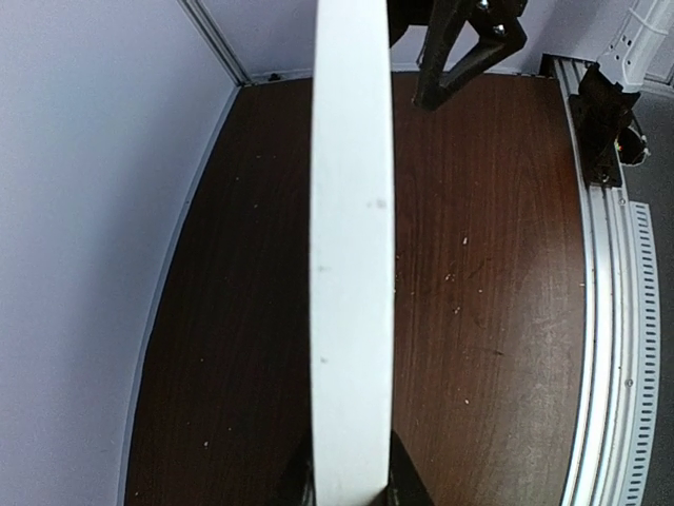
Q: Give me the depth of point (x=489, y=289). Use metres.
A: 0.458 metres
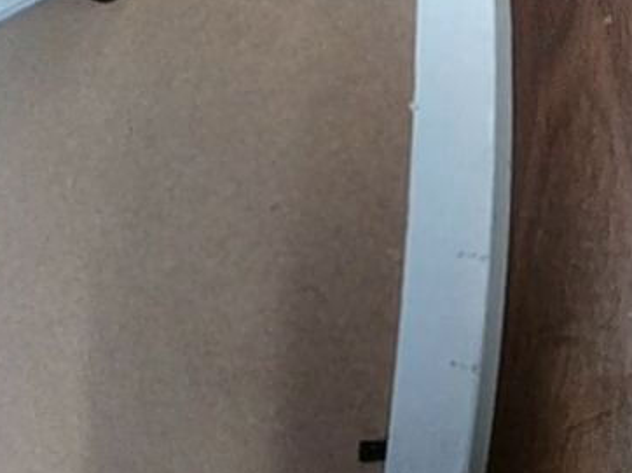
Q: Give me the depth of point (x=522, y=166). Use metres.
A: 0.105 metres
